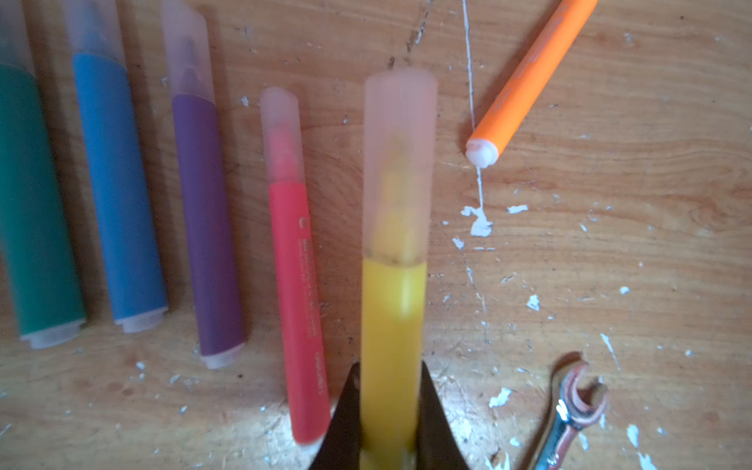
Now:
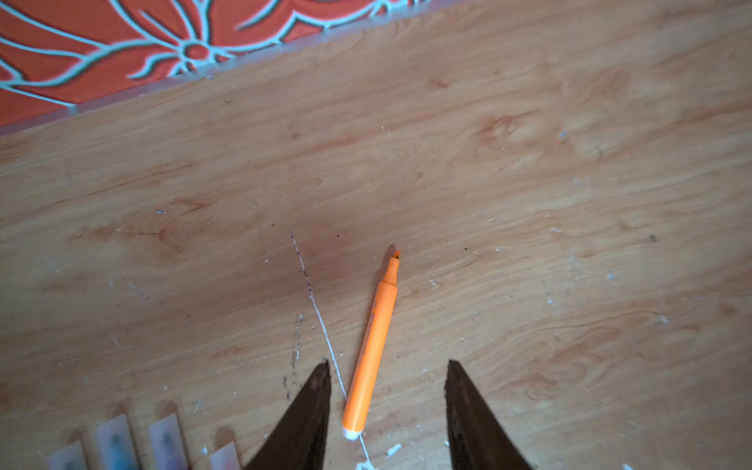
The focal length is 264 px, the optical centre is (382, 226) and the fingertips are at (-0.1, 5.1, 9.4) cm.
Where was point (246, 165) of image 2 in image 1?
out of view
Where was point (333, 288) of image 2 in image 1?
out of view
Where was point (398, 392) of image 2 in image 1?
[543, 147]
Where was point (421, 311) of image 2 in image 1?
[602, 65]
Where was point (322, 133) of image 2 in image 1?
out of view
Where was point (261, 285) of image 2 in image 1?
out of view
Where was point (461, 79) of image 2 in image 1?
out of view
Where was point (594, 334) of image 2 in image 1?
out of view
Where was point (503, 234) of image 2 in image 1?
[731, 25]
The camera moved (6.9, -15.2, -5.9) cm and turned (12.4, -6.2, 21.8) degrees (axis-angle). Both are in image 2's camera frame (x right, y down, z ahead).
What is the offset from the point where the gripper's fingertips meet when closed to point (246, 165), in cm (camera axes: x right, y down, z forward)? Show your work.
In image 1: out of view, so can't triangulate
Depth by eye ≈ 25.1 cm
Right of the camera ≈ -13.0 cm
Down from the camera ≈ -5.4 cm
Offset = (right, down, depth) - fingertips = (-13.0, -5.4, 25.1) - (-0.1, 5.1, 9.4) = (-12.9, -10.5, 15.7) cm
Between the fingers? no
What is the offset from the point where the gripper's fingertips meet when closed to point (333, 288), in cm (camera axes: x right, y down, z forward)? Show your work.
In image 1: out of view, so can't triangulate
Depth by eye ≈ 21.4 cm
Right of the camera ≈ -3.9 cm
Down from the camera ≈ 4.7 cm
Offset = (right, down, depth) - fingertips = (-3.9, 4.7, 21.4) - (-0.1, 5.1, 9.4) = (-3.8, -0.4, 12.0) cm
Between the fingers? no
